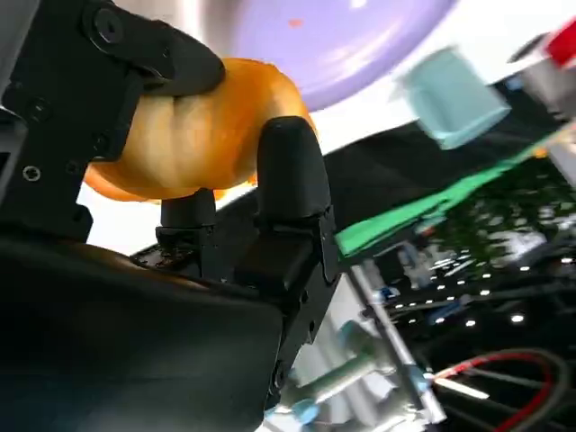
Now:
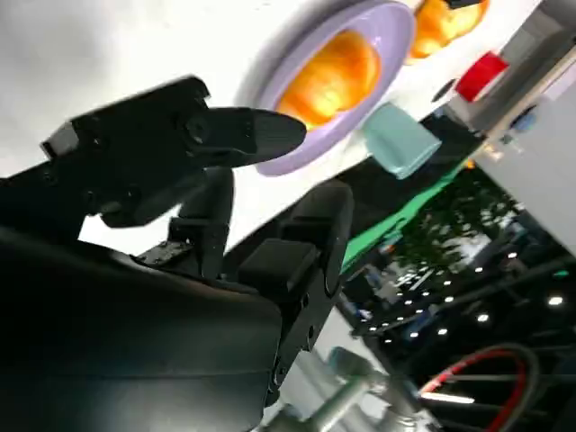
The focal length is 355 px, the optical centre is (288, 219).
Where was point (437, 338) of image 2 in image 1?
[464, 329]
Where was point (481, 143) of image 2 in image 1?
[559, 128]
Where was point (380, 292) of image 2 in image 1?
[413, 271]
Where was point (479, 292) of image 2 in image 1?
[519, 292]
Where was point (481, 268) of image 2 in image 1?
[528, 268]
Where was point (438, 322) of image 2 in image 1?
[468, 313]
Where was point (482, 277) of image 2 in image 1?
[527, 277]
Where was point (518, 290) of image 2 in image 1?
[564, 298]
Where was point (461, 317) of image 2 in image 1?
[493, 313]
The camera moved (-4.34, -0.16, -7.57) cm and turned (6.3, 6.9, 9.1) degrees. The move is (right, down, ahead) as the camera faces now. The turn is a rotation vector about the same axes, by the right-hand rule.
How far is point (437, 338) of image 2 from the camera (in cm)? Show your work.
Same point in image 1: (464, 329)
Lens distortion: small
Corrected for the turn = (464, 329) rotated by (-6.3, -6.9, -9.1) degrees = (436, 340)
Disparity in y = 340 - 338 = 2 px, too small to triangulate
Depth ≈ 467.8 cm
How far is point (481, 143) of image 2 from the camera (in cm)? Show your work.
Same point in image 1: (559, 128)
Lens distortion: small
Corrected for the turn = (559, 128) rotated by (-6.3, -6.9, -9.1) degrees = (478, 140)
Disparity in x = 478 - 481 = -3 px, too small to triangulate
Depth ≈ 114.5 cm
